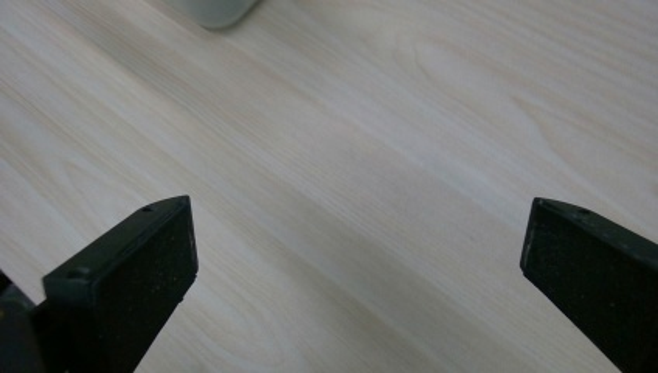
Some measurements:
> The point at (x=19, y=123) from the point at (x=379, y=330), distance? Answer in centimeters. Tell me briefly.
Measured in 3D, the distance from the point at (x=19, y=123) to the point at (x=379, y=330) is 25.8 cm.
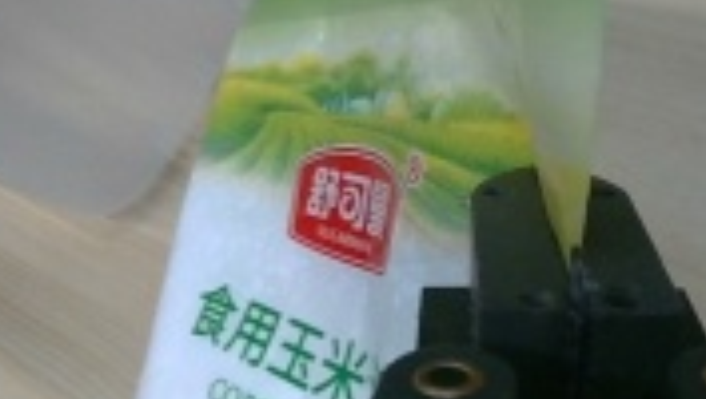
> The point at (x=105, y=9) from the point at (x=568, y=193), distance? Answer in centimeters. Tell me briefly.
Measured in 3D, the distance from the point at (x=105, y=9) to the point at (x=568, y=193) is 18.1 cm.
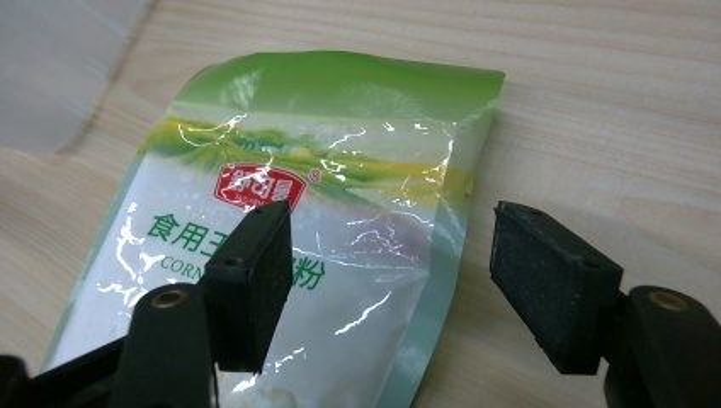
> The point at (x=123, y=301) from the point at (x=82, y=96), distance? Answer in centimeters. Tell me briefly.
Measured in 3D, the distance from the point at (x=123, y=301) to the point at (x=82, y=96) is 14.1 cm.
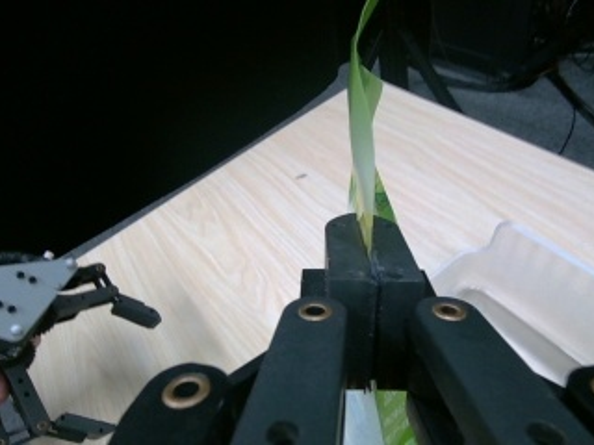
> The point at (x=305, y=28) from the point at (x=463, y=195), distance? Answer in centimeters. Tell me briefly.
Measured in 3D, the distance from the point at (x=305, y=28) to the point at (x=463, y=195) is 91.2 cm.
